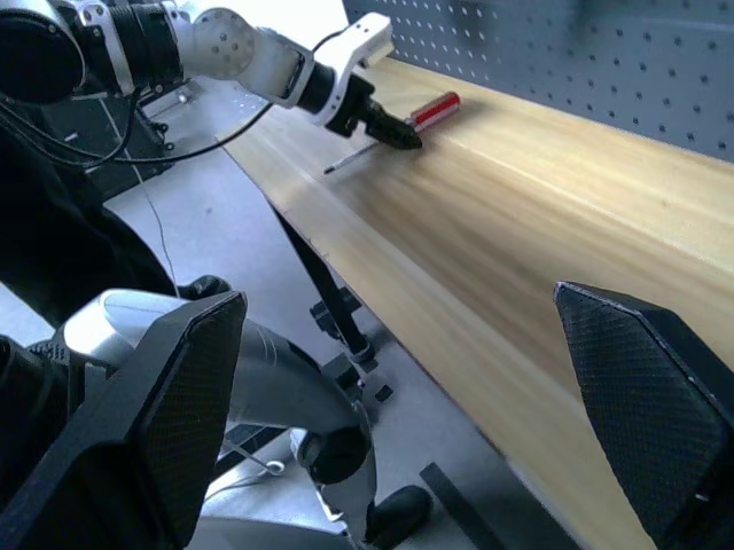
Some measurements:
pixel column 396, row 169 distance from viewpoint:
0.480 m
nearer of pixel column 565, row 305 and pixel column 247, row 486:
pixel column 565, row 305
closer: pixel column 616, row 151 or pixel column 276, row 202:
pixel column 616, row 151
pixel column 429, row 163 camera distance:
0.470 m
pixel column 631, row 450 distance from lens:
0.076 m
